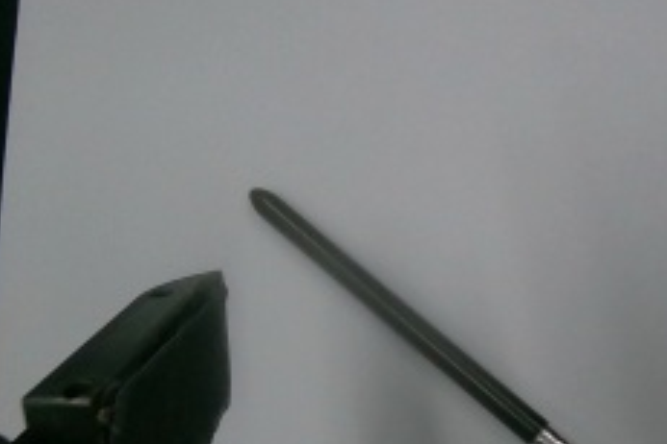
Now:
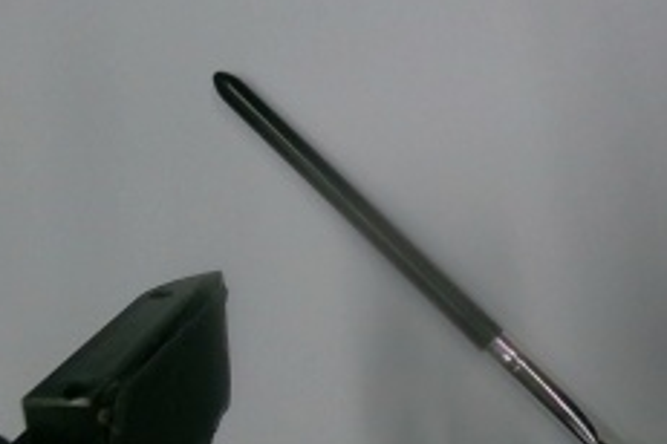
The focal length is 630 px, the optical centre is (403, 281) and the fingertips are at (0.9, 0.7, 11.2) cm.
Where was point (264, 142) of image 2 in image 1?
[294, 247]
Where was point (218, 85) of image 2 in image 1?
[253, 199]
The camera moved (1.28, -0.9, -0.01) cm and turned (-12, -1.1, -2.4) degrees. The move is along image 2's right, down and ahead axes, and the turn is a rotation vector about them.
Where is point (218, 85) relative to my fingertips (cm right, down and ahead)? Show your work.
In image 1: (253, 199)
Lens distortion: small
Without the rotation = (253, 199) rotated by (12, 1.1, 2.4) degrees = (265, 53)
Shift in x = 265 - 218 = 47 px
Pixels from centre = 265 - 403 = -138 px
Depth = (focal length * move right - pixels from centre * move ahead) / shift = (630 * 1.28 - (-138) * (-0.01)) / 47 = (806.4 - 1.38) / 47 = 805.02 / 47 = 17.1 cm
Right of the camera = (x - centre x) * depth / focal length = (218 - 403) * 17.1 / 630 = -5.0 cm
Down from the camera = (y - centre y) * depth / focal length = (85 - 281) * 17.1 / 630 = -5.3 cm
Offset = (right, down, depth) - fingertips = (-5.0, -5.3, 17.1) - (0.9, 0.7, 11.2) = (-5.9, -6.0, 5.9) cm
Would closing now pinch that exact spot? no
